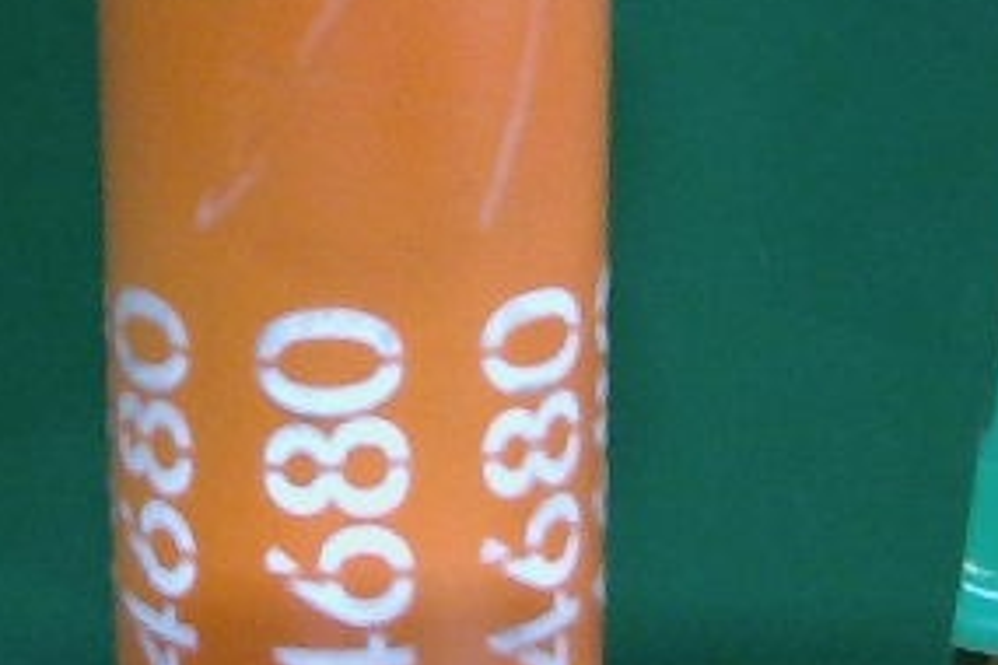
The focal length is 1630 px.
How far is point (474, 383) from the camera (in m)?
0.130
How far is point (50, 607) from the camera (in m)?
0.170
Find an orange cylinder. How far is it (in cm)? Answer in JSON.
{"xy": [351, 124], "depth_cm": 12.6}
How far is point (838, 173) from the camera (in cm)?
17.5
